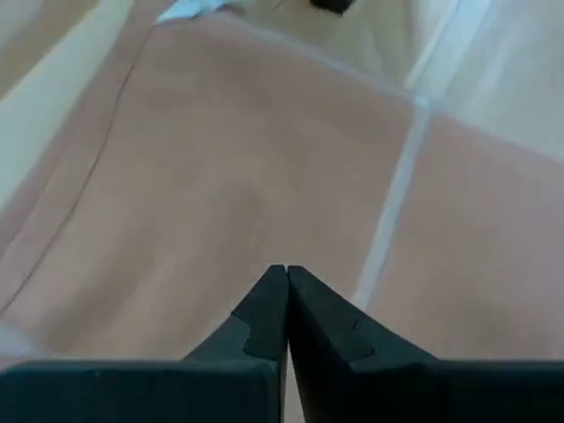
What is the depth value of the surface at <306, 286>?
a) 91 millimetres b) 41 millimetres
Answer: a)
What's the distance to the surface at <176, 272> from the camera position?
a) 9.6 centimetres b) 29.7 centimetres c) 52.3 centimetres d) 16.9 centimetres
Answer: d)
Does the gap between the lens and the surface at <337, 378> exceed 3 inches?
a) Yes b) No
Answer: b)
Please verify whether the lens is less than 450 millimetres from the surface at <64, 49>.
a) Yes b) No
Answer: a)
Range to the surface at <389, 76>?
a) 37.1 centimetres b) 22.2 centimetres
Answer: b)
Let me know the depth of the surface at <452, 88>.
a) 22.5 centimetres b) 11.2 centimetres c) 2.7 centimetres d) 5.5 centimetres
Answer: a)
